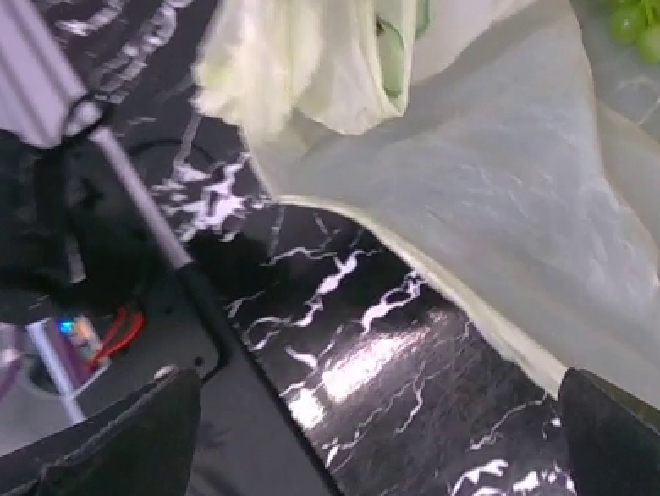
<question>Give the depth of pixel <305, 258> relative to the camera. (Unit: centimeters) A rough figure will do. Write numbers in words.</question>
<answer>forty centimetres</answer>
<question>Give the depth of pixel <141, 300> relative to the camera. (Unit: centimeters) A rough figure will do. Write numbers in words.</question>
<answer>forty-three centimetres</answer>
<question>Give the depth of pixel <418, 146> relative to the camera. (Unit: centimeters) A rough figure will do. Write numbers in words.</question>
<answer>twenty-eight centimetres</answer>
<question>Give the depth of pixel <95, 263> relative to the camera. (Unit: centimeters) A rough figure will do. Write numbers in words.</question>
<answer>thirty-nine centimetres</answer>
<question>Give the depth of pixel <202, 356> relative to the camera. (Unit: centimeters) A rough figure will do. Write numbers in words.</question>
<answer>forty-one centimetres</answer>
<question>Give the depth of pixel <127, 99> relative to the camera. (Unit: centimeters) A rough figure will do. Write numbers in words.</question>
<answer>forty-eight centimetres</answer>
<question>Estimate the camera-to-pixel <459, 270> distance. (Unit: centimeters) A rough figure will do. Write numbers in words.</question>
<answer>twenty-seven centimetres</answer>
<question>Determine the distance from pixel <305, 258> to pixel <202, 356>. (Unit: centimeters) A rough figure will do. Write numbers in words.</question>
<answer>nine centimetres</answer>
